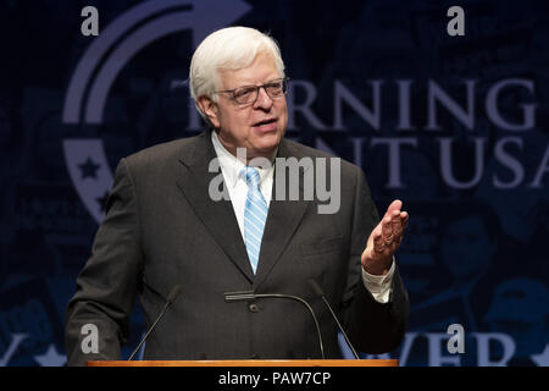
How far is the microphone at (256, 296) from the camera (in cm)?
525.8
